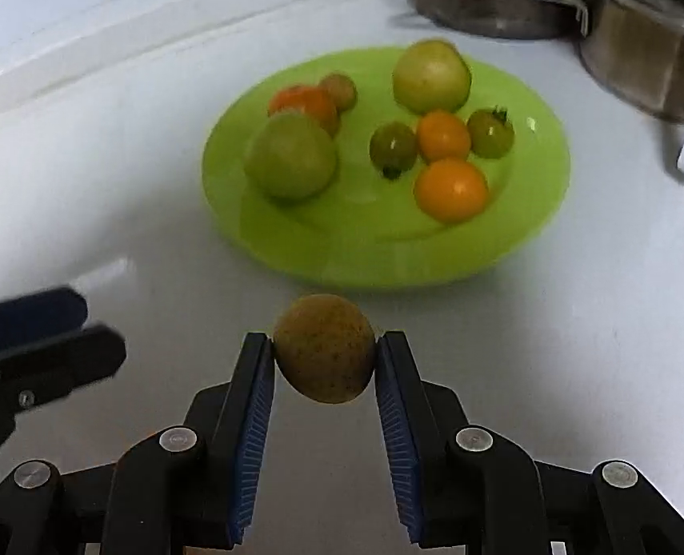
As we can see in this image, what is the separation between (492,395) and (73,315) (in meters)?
0.170

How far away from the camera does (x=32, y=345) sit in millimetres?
123

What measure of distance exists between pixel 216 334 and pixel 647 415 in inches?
8.04

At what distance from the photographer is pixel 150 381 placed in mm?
220

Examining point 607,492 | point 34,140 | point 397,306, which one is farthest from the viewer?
point 34,140

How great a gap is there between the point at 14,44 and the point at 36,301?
402mm

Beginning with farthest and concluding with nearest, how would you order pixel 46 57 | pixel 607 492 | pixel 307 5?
pixel 307 5 → pixel 46 57 → pixel 607 492

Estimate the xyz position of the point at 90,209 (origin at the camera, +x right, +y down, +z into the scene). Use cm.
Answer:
(-16.9, -4.2, 29.9)

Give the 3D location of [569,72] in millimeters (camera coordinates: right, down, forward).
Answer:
(186, -160, 344)

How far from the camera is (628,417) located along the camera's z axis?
18.4cm

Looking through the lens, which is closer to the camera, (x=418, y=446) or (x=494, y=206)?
(x=418, y=446)

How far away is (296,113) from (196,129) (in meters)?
0.123

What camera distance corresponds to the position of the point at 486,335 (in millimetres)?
219

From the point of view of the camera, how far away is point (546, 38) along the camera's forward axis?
14.82 inches

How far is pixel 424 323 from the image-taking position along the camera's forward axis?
22.6 centimetres

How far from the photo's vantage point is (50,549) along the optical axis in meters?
0.057

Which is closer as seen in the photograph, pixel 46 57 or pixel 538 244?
pixel 538 244

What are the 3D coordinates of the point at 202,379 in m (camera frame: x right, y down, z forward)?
(-0.063, 0.048, 0.219)

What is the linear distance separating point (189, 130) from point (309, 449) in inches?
9.80

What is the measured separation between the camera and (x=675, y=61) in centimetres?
25.8

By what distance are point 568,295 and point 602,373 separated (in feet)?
0.145

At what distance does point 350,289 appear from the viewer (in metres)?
0.242

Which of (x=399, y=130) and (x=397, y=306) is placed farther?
(x=399, y=130)
